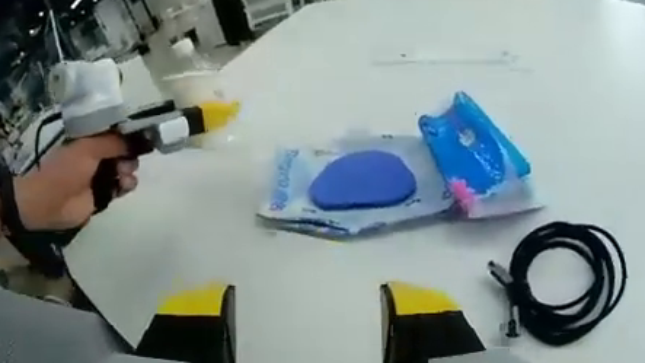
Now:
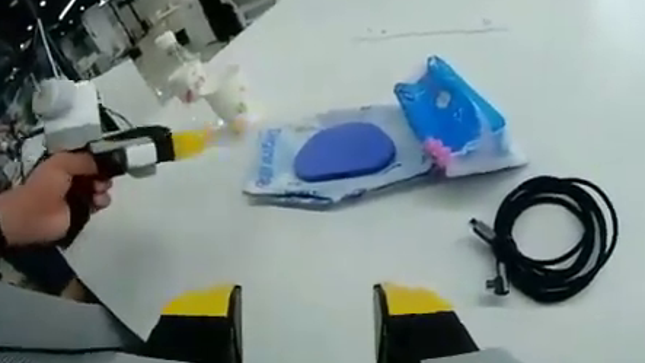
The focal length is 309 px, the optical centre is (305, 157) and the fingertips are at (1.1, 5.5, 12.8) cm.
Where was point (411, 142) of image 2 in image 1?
[432, 177]
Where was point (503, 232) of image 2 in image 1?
[518, 276]
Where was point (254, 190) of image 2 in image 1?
[268, 213]
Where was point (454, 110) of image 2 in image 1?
[478, 149]
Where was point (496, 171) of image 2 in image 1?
[515, 213]
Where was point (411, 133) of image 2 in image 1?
[433, 169]
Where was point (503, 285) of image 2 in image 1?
[515, 327]
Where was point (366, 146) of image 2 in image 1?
[386, 177]
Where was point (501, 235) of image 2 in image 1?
[517, 279]
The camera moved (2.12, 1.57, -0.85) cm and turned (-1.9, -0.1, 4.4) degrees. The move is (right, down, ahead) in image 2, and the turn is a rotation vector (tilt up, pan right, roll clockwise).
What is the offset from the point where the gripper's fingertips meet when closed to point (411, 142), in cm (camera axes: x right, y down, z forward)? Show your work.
Same point in image 1: (432, 177)
Lens distortion: too large to triangulate
Estimated depth ≈ 29.9 cm
Right of the camera ≈ 10.7 cm
Down from the camera ≈ -1.5 cm
From the fingertips = (right, down, depth) − fingertips = (10.7, -1.5, 29.9) − (1.1, 5.5, 12.8) = (9.6, -7.0, 17.1) cm
Between the fingers? no
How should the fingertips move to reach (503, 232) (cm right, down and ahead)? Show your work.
Same point in image 1: (518, 276)
Lens distortion: too large to triangulate
Estimated depth ≈ 19.1 cm
Right of the camera ≈ 14.7 cm
Down from the camera ≈ 5.6 cm
From the fingertips = (right, down, depth) − fingertips = (14.7, 5.6, 19.1) − (1.1, 5.5, 12.8) = (13.6, 0.1, 6.3) cm
Between the fingers? no
